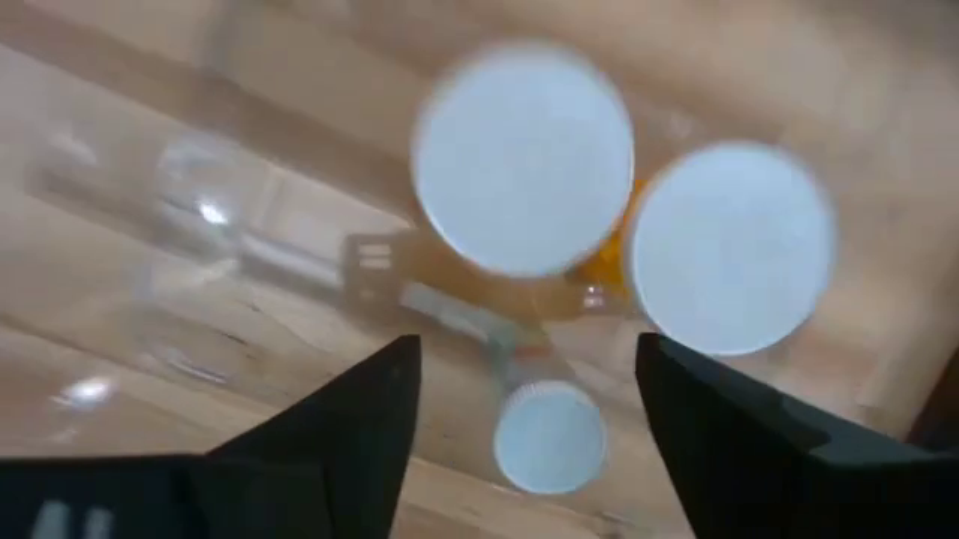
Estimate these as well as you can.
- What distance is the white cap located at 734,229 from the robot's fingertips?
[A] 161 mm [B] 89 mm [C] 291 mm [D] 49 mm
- [D]
